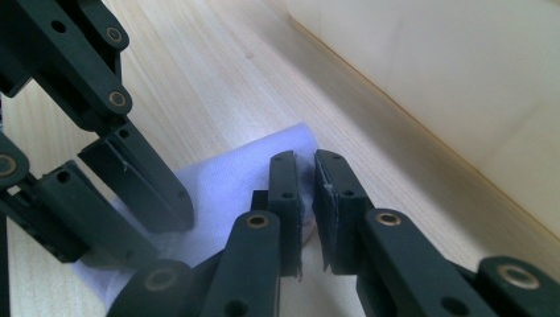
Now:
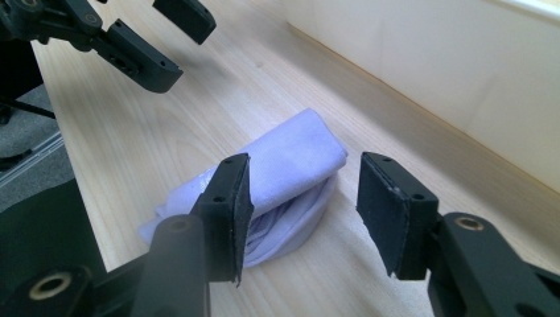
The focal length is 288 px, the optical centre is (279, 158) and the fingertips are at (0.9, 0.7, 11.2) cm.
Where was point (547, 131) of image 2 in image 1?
out of view
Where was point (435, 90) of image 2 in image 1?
[450, 112]
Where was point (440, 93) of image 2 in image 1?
[456, 116]
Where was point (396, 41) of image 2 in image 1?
[412, 47]
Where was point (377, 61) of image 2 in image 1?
[384, 69]
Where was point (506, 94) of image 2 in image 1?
[548, 128]
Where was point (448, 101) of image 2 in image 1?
[465, 127]
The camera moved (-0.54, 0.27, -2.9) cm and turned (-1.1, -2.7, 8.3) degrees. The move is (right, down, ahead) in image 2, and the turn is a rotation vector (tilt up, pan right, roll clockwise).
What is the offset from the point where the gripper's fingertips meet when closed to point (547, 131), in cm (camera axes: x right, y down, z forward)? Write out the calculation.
Same point in image 1: out of view, so can't triangulate
Depth ≈ 11.0 cm
Right of the camera = (x − centre x) × depth ÷ focal length = (547 − 279) × 11.0 ÷ 288 = 10.2 cm
Down from the camera = (y − centre y) × depth ÷ focal length = (131 − 158) × 11.0 ÷ 288 = -1.0 cm
From the fingertips = (right, down, depth) − fingertips = (10.2, -1.0, 11.0) − (0.9, 0.7, 11.2) = (9.3, -1.7, -0.2) cm
Between the fingers? no
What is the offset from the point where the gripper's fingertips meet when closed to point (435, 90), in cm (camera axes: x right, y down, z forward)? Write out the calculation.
Same point in image 1: (450, 112)
Lens distortion: small
Corrected for the turn = (450, 112) rotated by (1.1, 2.7, -8.3) degrees = (460, 79)
Shift in x = 460 − 435 = 25 px
Pixels from centre = 460 − 279 = 181 px
Depth = (focal length × move right − pixels from centre × move ahead) ÷ shift = (288 × (-0.54) − 181 × (-2.9)) ÷ 25 = (-155.52 − (-524.9)) ÷ 25 = 369.38 ÷ 25 = 14.8 cm
Right of the camera = (x − centre x) × depth ÷ focal length = (435 − 279) × 14.8 ÷ 288 = 8.0 cm
Down from the camera = (y − centre y) × depth ÷ focal length = (90 − 158) × 14.8 ÷ 288 = -3.5 cm
From the fingertips = (right, down, depth) − fingertips = (8.0, -3.5, 14.8) − (0.9, 0.7, 11.2) = (7.1, -4.2, 3.6) cm
Between the fingers? no
